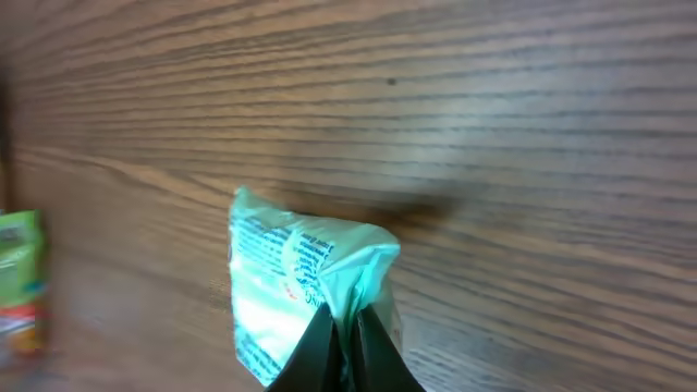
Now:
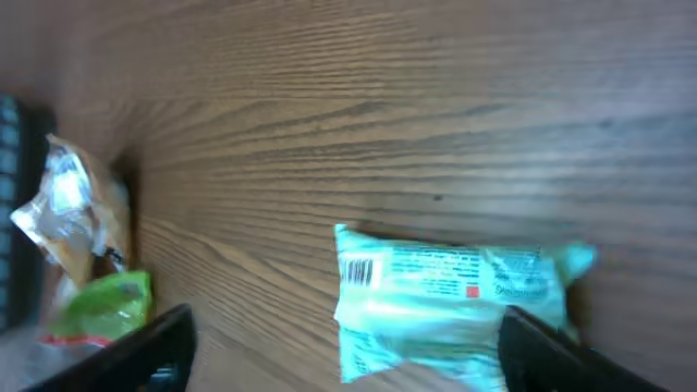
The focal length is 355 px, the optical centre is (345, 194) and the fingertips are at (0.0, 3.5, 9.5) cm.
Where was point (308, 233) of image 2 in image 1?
[241, 138]
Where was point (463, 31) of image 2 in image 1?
out of view
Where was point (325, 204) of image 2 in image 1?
[261, 102]
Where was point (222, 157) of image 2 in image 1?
[128, 59]
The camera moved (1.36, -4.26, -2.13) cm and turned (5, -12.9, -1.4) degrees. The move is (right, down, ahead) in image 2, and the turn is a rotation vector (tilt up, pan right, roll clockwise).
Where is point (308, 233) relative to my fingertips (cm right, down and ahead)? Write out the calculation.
In image 1: (241, 138)
Lens distortion: small
Corrected for the turn = (241, 138) rotated by (-5, 12.9, 1.4) degrees = (325, 170)
Disparity in y = 170 − 233 = -63 px
Pixels from centre = 170 − 194 = -24 px
Depth = (focal length × move down − pixels from centre × move ahead) ÷ disparity = (355 × (-4.26) − (-24) × (-2.13)) ÷ (-63) = (-1512.3 − 51.12) ÷ (-63) = -1563.42 ÷ (-63) = 24.8 cm
Right of the camera = (x − centre x) × depth ÷ focal length = (308 − 345) × 24.8 ÷ 355 = -2.6 cm
Down from the camera = (y − centre y) × depth ÷ focal length = (233 − 194) × 24.8 ÷ 355 = 2.7 cm
From the fingertips = (right, down, depth) − fingertips = (-2.6, 2.7, 24.8) − (0.0, 3.5, 9.5) = (-2.6, -0.8, 15.3) cm
Would the fingertips close on that exact spot? no
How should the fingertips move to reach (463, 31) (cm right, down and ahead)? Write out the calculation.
In image 1: out of view, so can't triangulate
Depth ≈ 19.3 cm
Right of the camera ≈ 6.5 cm
Down from the camera ≈ -9.0 cm
From the fingertips = (right, down, depth) − fingertips = (6.5, -9.0, 19.3) − (0.0, 3.5, 9.5) = (6.5, -12.5, 9.8) cm
Would the fingertips close on that exact spot? no
